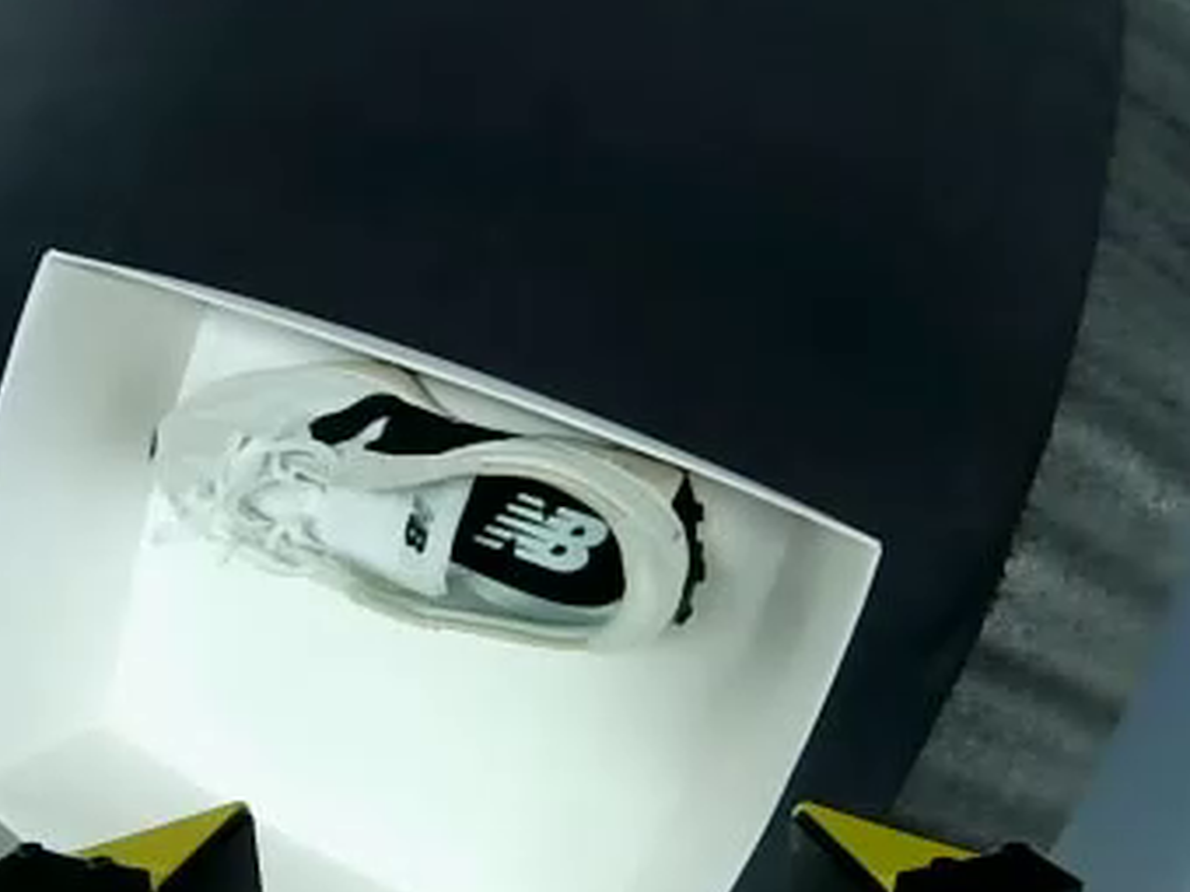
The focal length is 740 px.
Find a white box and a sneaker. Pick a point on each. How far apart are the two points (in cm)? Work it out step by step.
White box: at (505, 827), depth ≈ 40.1 cm
Sneaker: at (327, 470), depth ≈ 31.6 cm
Gap in the image plane ≈ 20.9 cm
Depth gap = 40.1 - 31.6 = 8.5 cm
Distance = sqrt(gap in the image plane^2 + depth gap^2) = sqrt(20.9^2 + 8.5^2) = 22.6 cm
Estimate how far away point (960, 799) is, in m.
0.349
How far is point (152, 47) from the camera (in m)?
0.414
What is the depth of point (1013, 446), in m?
0.328
